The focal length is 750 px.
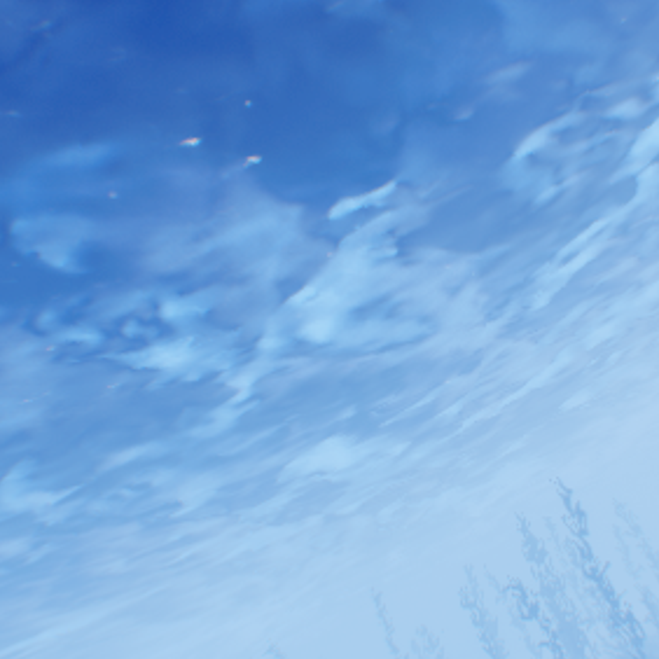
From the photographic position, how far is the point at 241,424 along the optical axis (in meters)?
21.2

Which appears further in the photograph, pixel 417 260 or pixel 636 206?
pixel 636 206

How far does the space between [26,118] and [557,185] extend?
1057cm

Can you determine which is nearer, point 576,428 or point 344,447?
point 344,447

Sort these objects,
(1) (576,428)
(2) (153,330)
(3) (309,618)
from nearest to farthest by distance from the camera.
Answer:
(2) (153,330) < (1) (576,428) < (3) (309,618)

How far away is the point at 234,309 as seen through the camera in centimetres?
1569

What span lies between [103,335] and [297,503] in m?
18.3

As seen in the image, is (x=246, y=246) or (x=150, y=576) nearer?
(x=246, y=246)

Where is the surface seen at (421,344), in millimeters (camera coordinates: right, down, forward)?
(2762, 487, 21354)

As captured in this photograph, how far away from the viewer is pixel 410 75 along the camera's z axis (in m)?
11.6

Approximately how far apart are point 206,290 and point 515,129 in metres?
6.44

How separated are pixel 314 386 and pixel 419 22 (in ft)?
38.8

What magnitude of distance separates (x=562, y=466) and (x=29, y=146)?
5281 cm

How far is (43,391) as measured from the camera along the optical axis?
15674 millimetres

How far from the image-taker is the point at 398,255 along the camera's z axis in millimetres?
16293

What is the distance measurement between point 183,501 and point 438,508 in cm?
2674

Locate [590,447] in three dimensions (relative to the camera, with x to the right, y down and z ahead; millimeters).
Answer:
(20087, 9092, 54164)

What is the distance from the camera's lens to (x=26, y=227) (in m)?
11.6

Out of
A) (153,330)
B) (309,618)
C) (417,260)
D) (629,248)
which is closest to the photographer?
(153,330)

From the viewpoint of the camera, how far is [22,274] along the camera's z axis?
12458 mm

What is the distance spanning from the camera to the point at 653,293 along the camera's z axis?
2611 centimetres

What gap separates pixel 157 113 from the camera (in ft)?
34.8

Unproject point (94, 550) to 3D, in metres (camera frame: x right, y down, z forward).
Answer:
(-7.28, 7.27, 25.68)
